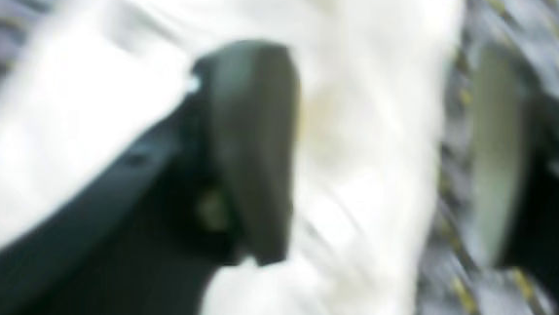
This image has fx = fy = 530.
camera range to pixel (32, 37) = 30.6 cm.
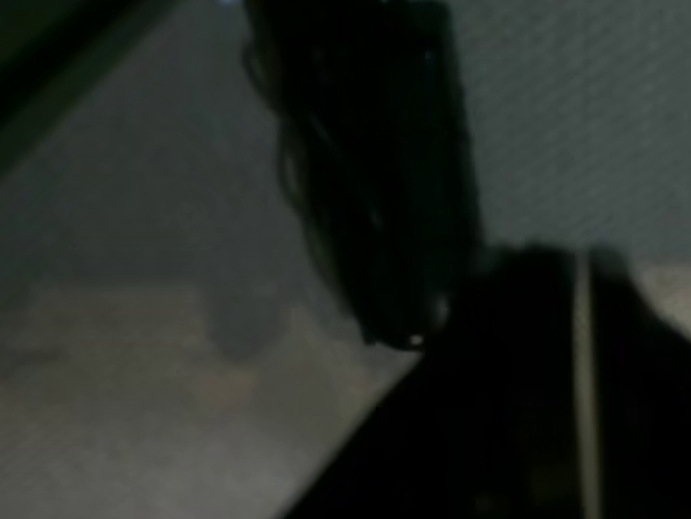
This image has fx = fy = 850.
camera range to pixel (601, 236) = 66.7 cm.
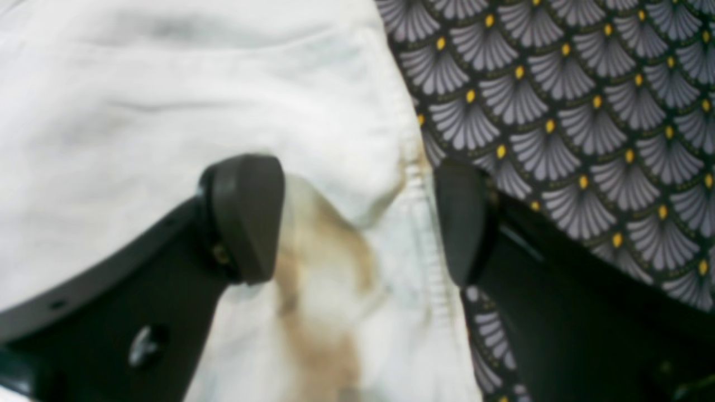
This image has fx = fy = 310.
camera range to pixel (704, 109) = 14.3 cm.
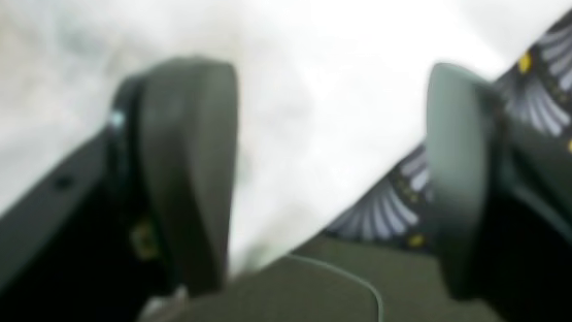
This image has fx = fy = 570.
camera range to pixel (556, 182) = 7.7 cm.
